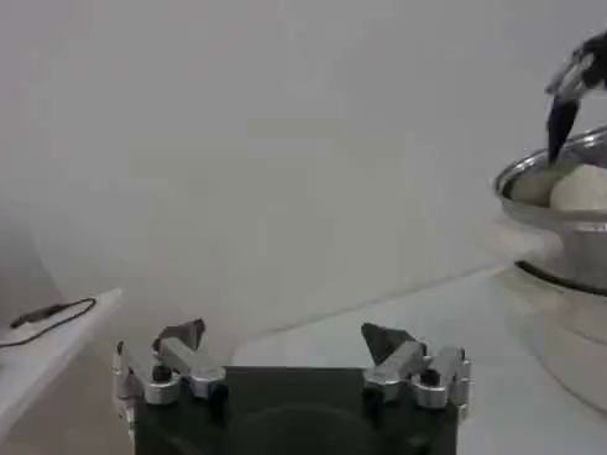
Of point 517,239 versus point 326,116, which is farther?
point 326,116

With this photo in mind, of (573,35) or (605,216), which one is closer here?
(605,216)

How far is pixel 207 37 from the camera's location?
65.0 cm

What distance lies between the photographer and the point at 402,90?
0.67 meters

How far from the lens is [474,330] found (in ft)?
1.97

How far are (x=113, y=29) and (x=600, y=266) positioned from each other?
72.5 cm

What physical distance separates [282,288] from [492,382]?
0.39 meters

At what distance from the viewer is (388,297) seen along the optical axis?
2.535ft

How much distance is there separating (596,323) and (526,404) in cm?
13.9

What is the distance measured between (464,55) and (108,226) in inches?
26.93

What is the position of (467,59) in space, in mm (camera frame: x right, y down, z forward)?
(250, -257, 651)

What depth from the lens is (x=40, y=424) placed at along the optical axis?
0.90 metres

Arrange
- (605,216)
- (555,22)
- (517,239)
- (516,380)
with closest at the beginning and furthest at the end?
(605,216) < (517,239) < (516,380) < (555,22)

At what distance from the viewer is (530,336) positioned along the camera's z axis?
0.55m

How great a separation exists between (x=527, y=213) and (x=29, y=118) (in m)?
0.79

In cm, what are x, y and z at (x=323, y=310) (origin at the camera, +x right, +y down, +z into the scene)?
(3.6, 16.0, 78.9)

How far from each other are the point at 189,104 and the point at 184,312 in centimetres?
40.3

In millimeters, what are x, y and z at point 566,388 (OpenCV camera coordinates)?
(279, 172, 461)

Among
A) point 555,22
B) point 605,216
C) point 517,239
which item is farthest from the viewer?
point 555,22

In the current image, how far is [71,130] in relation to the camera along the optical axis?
703 millimetres

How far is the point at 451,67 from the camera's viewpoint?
655 mm

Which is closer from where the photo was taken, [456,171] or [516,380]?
[516,380]

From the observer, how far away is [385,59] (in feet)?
2.15
